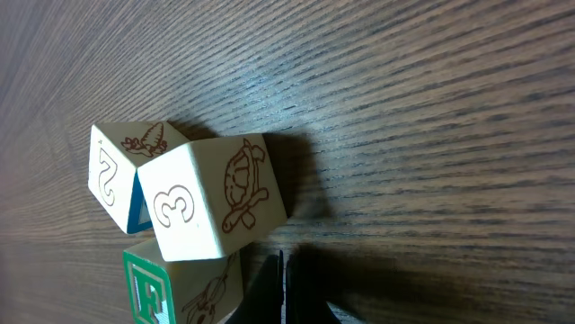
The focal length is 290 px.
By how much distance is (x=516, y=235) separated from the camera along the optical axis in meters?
0.06

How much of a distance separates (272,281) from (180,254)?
0.03 metres

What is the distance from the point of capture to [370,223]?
0.08 metres

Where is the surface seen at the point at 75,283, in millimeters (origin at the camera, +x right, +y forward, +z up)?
(-172, 238, -100)

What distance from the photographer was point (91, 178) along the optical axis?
0.361 feet

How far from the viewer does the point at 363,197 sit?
79mm

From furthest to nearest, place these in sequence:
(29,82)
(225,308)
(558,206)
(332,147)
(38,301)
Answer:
(38,301) > (29,82) > (225,308) > (332,147) > (558,206)

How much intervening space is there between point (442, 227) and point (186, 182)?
0.06 metres

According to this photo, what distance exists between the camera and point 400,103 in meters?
0.07

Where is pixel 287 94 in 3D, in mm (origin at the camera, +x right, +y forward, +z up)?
(1, 88, 20)

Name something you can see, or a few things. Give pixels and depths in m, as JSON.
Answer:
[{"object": "turtle", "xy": [242, 183], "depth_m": 0.081}, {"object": "green-faced letter cube", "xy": [171, 290], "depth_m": 0.088}]

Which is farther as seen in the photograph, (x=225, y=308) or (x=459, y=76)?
(x=225, y=308)

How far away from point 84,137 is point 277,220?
0.516 ft

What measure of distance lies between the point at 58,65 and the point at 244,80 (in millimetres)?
162

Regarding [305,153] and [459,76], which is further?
[305,153]

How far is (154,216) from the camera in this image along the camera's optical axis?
0.09 metres

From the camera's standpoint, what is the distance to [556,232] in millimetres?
57

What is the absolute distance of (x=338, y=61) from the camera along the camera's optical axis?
77mm
